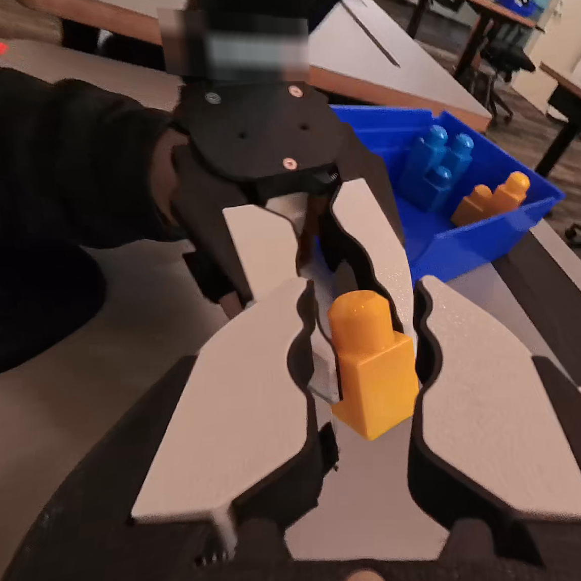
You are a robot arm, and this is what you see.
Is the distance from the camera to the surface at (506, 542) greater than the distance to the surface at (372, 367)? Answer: no
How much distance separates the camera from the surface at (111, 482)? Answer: Relative to the camera, the surface at (111, 482) sits at a depth of 0.072 meters.
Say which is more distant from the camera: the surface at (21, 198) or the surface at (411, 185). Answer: Of the surface at (21, 198) and the surface at (411, 185), the one with the larger depth is the surface at (411, 185).
